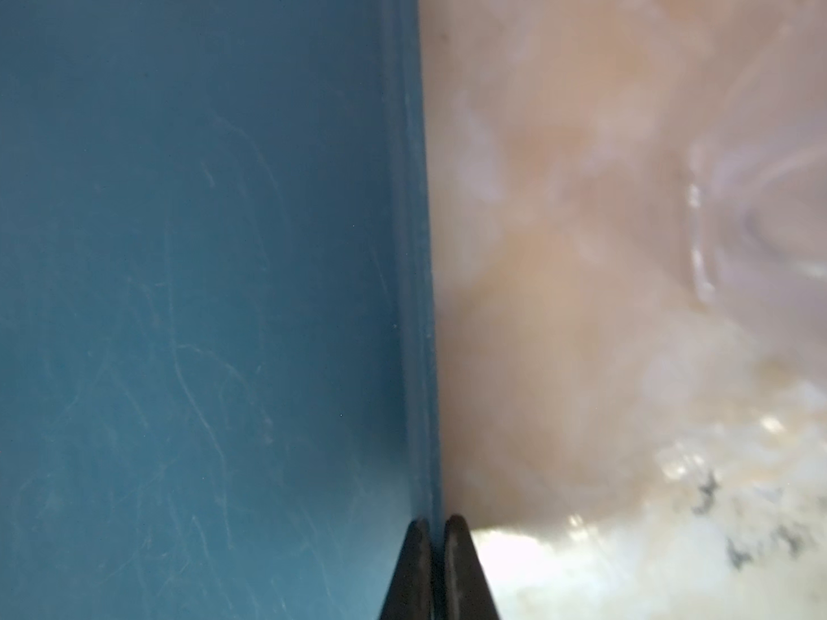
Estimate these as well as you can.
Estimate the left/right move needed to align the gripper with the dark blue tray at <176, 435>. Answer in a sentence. The lateral offset of the dark blue tray at <176, 435> from the gripper fingertips is 7.2 centimeters to the left.
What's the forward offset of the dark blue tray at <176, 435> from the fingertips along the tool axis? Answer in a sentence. Depth-wise, along the approach, the dark blue tray at <176, 435> lies in front of the fingers by 1.6 centimeters.
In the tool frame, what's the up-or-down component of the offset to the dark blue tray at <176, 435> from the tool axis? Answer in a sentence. From the hand camera's perspective, the dark blue tray at <176, 435> is offset from the gripper centerline by 1.7 centimeters up.
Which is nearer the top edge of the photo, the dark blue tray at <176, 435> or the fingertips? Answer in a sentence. The dark blue tray at <176, 435> is closer to the top edge than the fingertips.
